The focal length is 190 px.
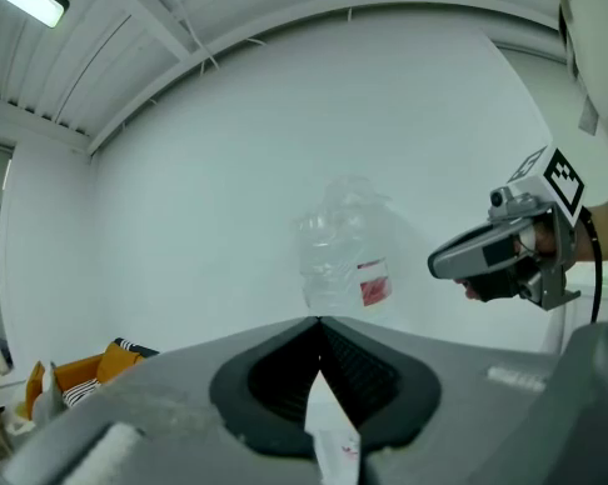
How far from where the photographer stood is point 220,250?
2.967ft

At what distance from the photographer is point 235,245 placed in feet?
2.886

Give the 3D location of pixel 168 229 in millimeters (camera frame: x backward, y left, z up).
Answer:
(-1015, 827, 61)

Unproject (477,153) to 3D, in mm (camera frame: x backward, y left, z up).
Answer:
(-585, -760, 369)

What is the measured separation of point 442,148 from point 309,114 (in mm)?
626

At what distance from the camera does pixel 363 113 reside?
2.329 feet

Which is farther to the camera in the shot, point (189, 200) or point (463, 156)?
point (189, 200)

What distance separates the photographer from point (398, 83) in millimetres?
658

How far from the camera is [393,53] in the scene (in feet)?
2.130

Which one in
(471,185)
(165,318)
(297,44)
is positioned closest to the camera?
(471,185)

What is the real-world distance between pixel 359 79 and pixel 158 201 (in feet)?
4.587

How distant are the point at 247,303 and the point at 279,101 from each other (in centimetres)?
102.5

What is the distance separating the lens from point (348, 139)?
2.400 feet

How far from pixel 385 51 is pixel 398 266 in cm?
111.5

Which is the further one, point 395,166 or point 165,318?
point 165,318

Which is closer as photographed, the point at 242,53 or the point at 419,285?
the point at 419,285

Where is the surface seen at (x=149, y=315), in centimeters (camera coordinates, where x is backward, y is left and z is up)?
(-108.1, 106.1, -53.4)

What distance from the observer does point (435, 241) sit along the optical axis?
2.130ft

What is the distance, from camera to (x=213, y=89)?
0.942 m

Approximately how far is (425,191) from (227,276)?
96.9cm

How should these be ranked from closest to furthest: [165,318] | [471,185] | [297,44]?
[471,185] → [297,44] → [165,318]

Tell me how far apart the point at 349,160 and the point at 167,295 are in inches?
50.25

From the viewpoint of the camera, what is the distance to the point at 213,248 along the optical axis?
918 millimetres
